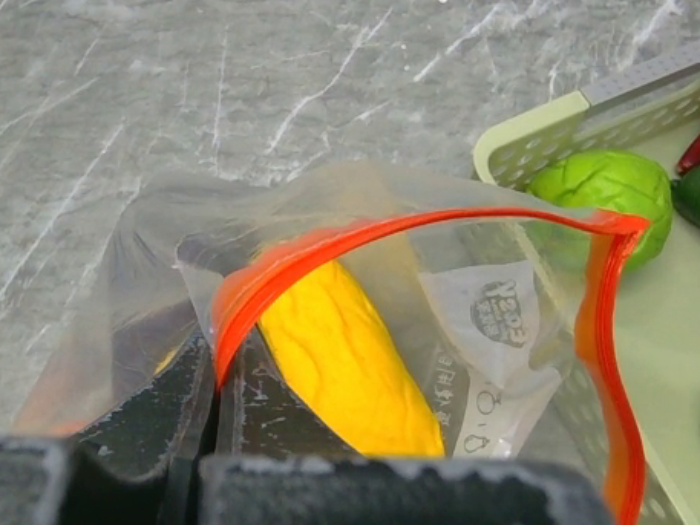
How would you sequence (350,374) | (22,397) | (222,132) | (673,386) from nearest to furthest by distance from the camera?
(350,374)
(22,397)
(673,386)
(222,132)

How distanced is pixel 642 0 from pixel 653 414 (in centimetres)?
26.5

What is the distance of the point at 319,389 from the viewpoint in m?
0.261

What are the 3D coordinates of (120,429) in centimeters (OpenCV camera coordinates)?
(-2.9, 2.1, 8.0)

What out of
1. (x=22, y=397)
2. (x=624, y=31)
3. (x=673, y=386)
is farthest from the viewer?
(x=624, y=31)

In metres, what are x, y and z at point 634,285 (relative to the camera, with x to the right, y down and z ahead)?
(0.154, 0.012, 0.385)

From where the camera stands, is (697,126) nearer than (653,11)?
Yes

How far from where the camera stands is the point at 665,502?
0.277m

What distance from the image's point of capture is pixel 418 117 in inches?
16.24

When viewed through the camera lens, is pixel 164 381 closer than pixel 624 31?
Yes

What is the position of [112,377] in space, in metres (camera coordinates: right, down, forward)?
(-0.128, 0.062, 0.344)

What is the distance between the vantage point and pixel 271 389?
98 millimetres

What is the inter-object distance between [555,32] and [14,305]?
37.3 cm

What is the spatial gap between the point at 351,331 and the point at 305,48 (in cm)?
22.5

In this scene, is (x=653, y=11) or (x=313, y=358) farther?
(x=653, y=11)

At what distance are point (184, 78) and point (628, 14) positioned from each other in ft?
0.946

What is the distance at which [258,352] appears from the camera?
116mm

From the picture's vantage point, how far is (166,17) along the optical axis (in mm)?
423

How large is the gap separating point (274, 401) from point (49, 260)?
318 mm

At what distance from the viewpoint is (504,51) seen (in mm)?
432

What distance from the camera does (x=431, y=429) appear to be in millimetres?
261

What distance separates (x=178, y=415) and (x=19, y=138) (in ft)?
1.201

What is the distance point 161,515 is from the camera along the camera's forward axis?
47mm
